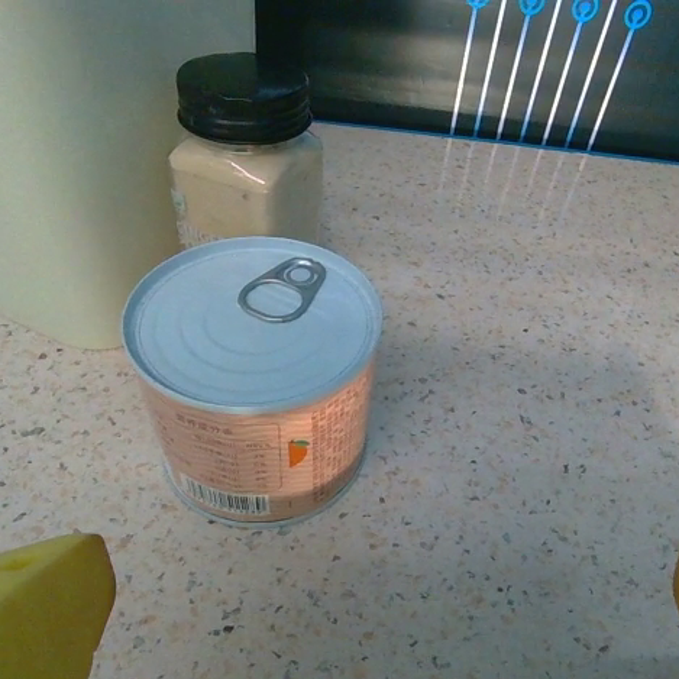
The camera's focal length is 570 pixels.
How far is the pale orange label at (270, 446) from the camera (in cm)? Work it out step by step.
Actual span ~ 6.2 cm
Opposite edges: (165, 455), (364, 439)
Apparent span = sqrt((364 - 165)**2 + (455 - 439)**2) = 200 px
Depth = focal length * actual span / apparent span = 570 * 6.2 / 200 = 17.7 cm
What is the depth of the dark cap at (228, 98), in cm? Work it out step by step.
Actual span ~ 4.0 cm
Opposite edges: (178, 98), (309, 98)
Apparent span = 309 - 178 = 131 px
Depth = focal length * actual span / apparent span = 570 * 4.0 / 131 = 17.4 cm
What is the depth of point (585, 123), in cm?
43.6
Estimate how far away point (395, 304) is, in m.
0.273
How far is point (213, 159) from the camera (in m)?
0.181
